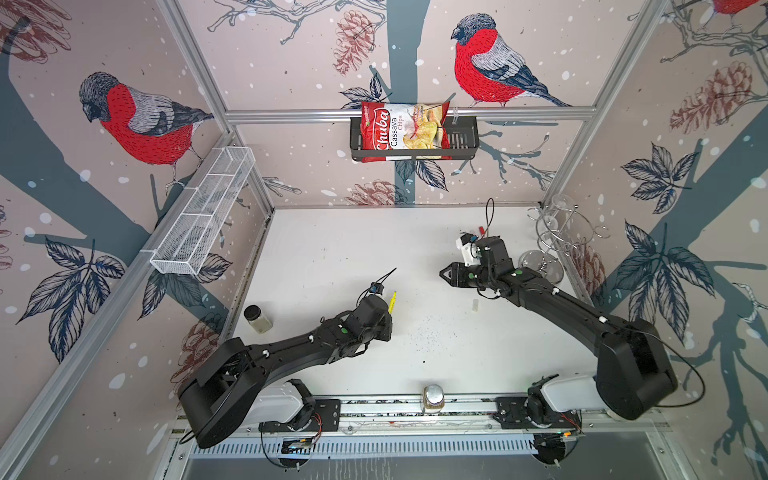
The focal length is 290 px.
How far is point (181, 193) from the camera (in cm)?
76.6
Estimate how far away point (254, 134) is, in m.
1.015
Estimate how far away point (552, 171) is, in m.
1.147
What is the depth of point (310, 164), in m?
1.127
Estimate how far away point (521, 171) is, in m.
1.152
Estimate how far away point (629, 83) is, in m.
0.850
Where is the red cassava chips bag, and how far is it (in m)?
(389, 131), 0.899 m
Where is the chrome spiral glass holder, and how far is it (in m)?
(562, 227), 1.162 m
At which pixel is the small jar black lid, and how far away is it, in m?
(253, 312), 0.844 m
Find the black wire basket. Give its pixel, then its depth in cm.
(465, 136), 96.3 cm
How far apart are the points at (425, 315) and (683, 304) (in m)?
0.628
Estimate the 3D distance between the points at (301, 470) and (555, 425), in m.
0.625
